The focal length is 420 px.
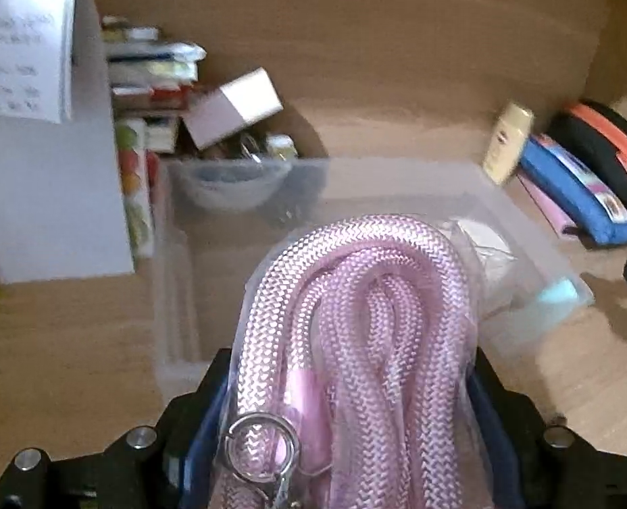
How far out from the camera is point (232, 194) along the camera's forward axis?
0.290m

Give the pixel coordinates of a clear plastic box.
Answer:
(190,300)

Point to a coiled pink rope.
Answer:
(352, 388)

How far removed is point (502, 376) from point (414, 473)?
0.205 meters

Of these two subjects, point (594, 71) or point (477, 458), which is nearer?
point (477, 458)

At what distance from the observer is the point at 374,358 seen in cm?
11.0

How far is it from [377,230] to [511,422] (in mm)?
69

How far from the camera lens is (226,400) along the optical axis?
98mm

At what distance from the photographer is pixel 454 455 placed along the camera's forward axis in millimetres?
88

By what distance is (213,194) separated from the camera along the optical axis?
28.5cm

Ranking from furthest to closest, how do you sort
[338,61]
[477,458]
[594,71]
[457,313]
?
[594,71] > [338,61] > [457,313] > [477,458]

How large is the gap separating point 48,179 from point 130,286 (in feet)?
0.317

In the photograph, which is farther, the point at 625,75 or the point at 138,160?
the point at 625,75

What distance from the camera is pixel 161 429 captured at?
0.080m

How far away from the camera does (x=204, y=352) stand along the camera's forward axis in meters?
0.248

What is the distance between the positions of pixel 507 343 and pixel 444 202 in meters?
0.156

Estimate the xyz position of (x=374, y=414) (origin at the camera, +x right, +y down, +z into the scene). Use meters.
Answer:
(0.014, 0.039, 0.095)

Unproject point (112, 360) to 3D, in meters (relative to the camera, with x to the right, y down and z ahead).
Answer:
(-0.126, 0.065, 0.231)

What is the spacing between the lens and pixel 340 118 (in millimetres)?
401
